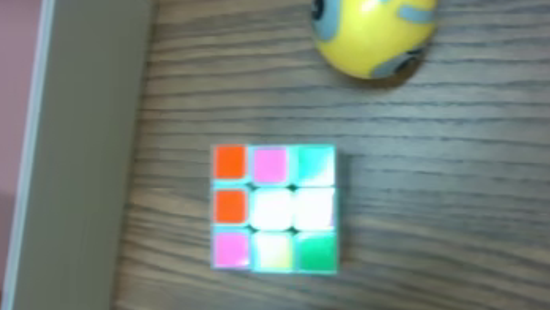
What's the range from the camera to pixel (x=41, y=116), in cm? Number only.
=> 21.5
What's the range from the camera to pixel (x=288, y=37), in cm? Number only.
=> 28.6
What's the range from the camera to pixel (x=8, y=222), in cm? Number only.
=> 31.7
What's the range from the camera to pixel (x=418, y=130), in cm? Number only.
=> 26.7
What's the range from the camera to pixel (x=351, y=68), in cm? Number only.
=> 24.0
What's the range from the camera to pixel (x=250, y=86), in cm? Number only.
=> 28.9
